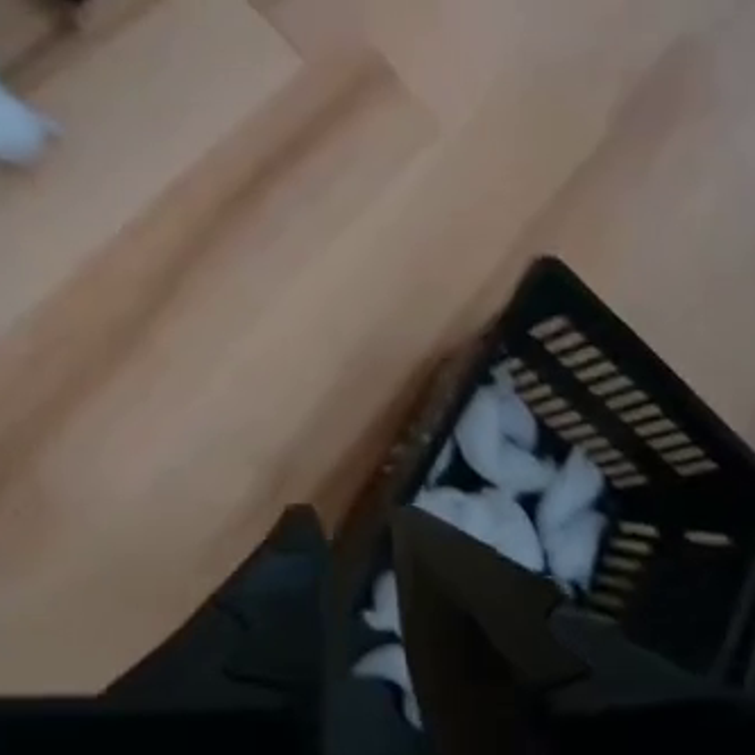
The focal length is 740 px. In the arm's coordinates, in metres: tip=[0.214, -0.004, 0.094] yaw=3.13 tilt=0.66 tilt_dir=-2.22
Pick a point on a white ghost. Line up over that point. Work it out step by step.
White ghost: pixel (12, 130)
Spot straight below the gripper: (183, 536)
Gap right in the image ~ -0.050 m
Gap up in the image ~ 0.103 m
Image right, in the arm's axes = (cos(yaw), sin(yaw)) = (cos(3.13), sin(3.13)) = (-1.000, 0.012)
Image up, in the arm's axes = (-sin(yaw), cos(yaw)) = (-0.012, -1.000)
Move = gap right * image right + gap up * image up = -0.050 * (-1.000, 0.012) + 0.103 * (-0.012, -1.000) = (0.049, -0.104) m
Goal = tip + move = (0.214, -0.004) + (0.049, -0.104) = (0.263, -0.108) m
Distance to move = sqrt(0.049**2 + (-0.104)**2) = 0.115 m
Lined up already (within 0.02 m)? 0.115 >= 0.02, so no
